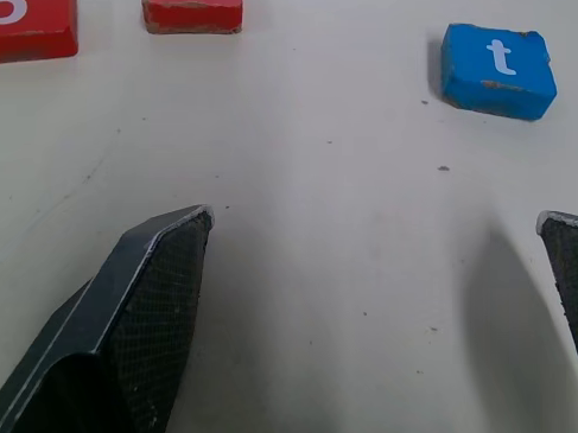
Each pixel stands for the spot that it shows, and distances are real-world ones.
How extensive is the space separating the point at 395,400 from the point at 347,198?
4.9 centimetres

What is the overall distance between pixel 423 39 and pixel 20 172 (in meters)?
0.13

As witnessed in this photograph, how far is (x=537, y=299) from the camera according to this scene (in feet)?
0.36

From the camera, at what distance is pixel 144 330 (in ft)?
0.23

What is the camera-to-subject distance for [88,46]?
139 mm

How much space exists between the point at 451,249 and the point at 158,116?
0.09 meters

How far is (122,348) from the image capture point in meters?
0.06

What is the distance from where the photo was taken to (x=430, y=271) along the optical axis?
111mm

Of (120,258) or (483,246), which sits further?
(483,246)

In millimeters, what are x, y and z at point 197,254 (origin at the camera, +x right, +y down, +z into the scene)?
(-17, 7, 86)

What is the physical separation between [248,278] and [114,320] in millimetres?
46

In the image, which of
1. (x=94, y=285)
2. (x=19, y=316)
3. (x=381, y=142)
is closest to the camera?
(x=94, y=285)

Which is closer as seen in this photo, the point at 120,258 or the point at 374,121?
the point at 120,258

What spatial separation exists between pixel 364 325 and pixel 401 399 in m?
0.02

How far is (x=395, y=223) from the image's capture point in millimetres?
117

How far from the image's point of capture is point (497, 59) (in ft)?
0.44

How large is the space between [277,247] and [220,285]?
16mm

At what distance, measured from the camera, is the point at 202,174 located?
0.393 feet

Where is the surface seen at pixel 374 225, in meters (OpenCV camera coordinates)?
(0.021, 0.002, 0.116)

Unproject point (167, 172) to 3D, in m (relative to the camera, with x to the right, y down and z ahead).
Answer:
(-0.031, -0.011, 0.119)

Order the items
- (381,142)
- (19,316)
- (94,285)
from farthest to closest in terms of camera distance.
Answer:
1. (381,142)
2. (19,316)
3. (94,285)

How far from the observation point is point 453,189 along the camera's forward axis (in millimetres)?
124

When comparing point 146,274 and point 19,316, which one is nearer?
point 146,274
